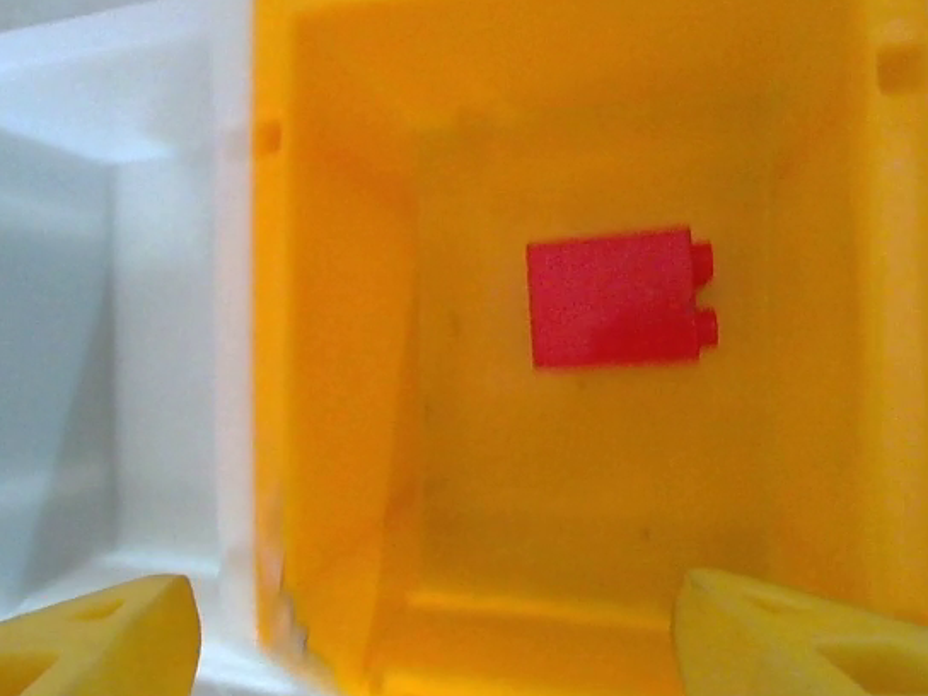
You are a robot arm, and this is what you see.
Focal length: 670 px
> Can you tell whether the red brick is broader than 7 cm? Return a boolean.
False
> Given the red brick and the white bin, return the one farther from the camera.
The white bin.
